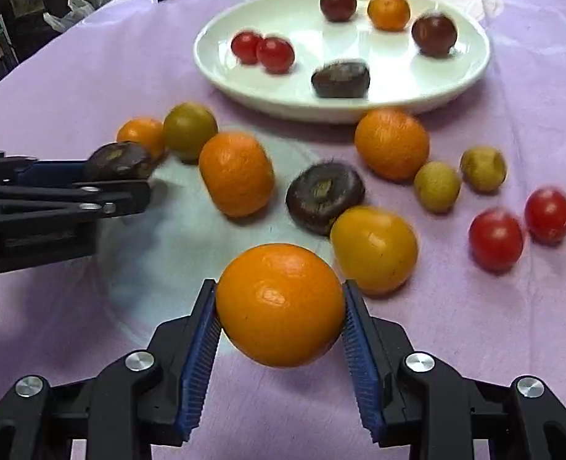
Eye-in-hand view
Is point (335, 310) more than 20 cm from where the picture was taken? Answer yes or no.
Answer:
no
Is point (312, 370) more than 20 cm from where the picture was taken? Answer yes or no.
Answer:
no
Is point (490, 9) more than 20 cm from where the picture was taken? Answer yes or no.
Answer:
yes
Is point (197, 274) more than 8 cm from where the picture was taken? Answer yes or no.
Answer:
yes
Is point (111, 329) more than 34 cm from where the picture was taken? Answer yes or no.
Answer:
no
Is point (207, 251) more than 30 cm from where the picture was taken? Answer yes or no.
Answer:
no
